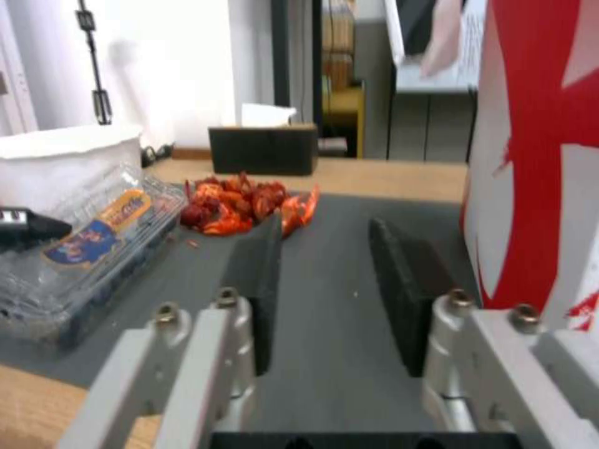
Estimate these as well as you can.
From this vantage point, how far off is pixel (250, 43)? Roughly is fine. 88 centimetres
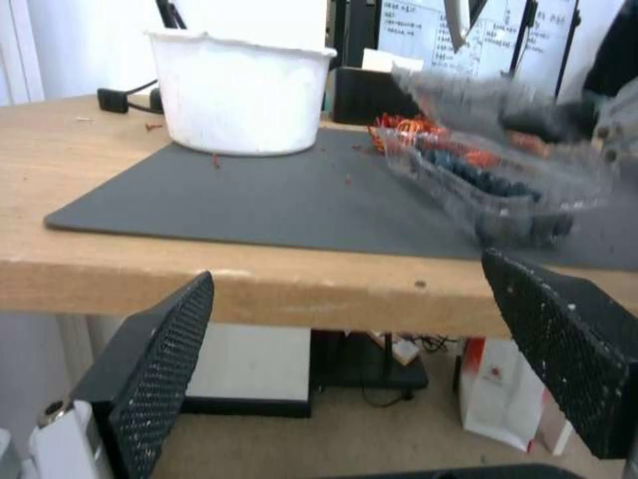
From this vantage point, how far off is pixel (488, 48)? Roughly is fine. 239 centimetres
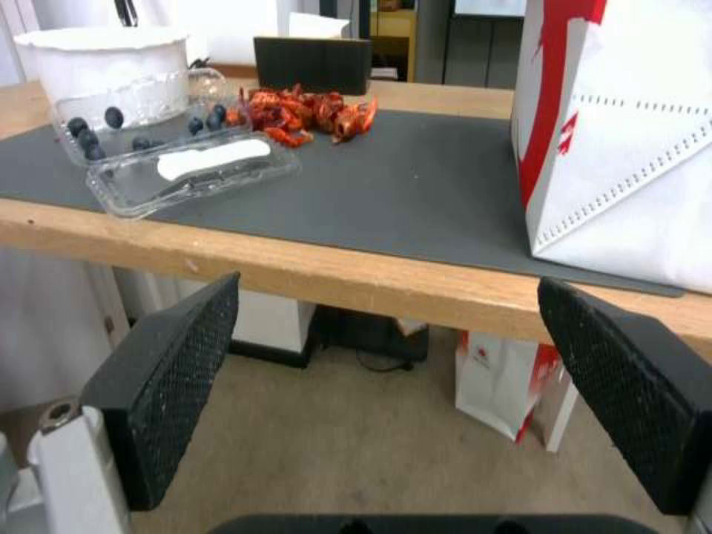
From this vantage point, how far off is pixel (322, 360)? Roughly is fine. 132 centimetres
